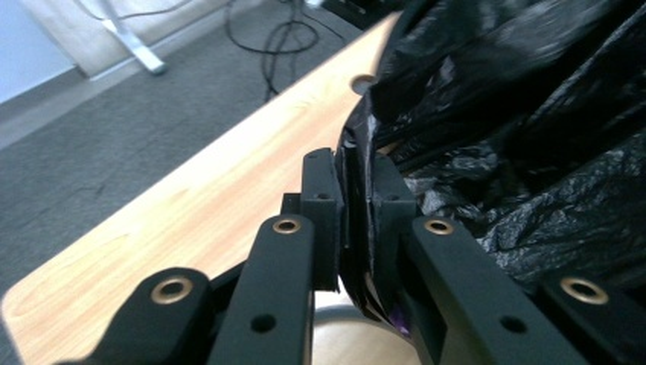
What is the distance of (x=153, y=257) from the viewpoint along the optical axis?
1.306ft

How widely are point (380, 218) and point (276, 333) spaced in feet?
0.139

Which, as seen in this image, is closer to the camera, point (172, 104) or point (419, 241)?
point (419, 241)

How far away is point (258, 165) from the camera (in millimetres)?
462

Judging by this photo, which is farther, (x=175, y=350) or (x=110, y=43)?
(x=110, y=43)

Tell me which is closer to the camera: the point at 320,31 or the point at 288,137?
the point at 288,137

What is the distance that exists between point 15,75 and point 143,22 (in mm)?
616

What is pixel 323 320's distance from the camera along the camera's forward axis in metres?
0.356

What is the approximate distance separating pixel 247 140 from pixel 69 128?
127.2 cm

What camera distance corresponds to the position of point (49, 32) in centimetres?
165.6

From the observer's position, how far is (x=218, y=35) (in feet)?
5.323

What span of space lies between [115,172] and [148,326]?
1.389 meters

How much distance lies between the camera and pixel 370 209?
3.38 inches

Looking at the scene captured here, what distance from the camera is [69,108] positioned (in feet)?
4.580

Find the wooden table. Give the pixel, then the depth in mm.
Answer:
(198,206), 432 mm

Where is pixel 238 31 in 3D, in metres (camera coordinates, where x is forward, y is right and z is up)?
(1.636, -0.419, 0.754)

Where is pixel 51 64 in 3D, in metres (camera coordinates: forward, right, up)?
(1.407, -1.166, 0.507)

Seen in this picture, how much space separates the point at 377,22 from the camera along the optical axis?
1630mm
